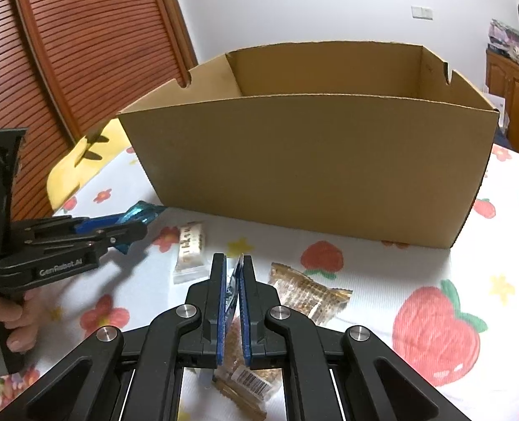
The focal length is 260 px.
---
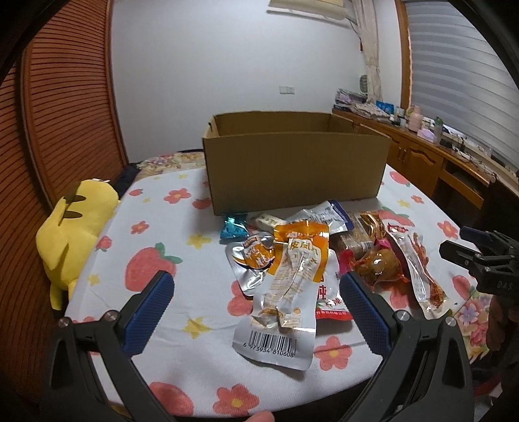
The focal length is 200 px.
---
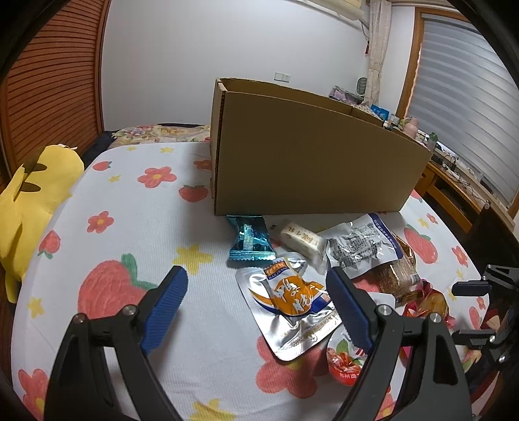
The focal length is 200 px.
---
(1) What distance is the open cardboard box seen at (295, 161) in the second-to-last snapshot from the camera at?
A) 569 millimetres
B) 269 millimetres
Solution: B)
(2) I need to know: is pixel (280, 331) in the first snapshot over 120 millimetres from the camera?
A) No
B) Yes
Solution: A)
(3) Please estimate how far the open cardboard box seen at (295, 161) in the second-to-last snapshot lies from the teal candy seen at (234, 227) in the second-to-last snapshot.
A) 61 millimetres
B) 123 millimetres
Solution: B)
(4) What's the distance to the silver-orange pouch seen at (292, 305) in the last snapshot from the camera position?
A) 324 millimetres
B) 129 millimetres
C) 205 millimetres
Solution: B)
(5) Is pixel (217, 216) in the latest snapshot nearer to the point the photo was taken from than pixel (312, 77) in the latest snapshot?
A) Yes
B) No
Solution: A)
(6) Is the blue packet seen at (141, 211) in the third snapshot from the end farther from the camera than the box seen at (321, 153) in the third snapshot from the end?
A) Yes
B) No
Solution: A)
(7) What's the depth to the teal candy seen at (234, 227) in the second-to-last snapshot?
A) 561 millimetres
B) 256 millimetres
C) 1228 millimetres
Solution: B)
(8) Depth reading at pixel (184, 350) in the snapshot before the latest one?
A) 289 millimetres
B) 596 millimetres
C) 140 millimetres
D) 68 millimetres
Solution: C)
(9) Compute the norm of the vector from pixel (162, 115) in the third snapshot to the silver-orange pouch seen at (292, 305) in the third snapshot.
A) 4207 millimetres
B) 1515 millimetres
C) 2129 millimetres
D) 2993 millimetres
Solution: C)
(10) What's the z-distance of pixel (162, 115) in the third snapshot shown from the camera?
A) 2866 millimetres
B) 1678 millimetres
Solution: B)
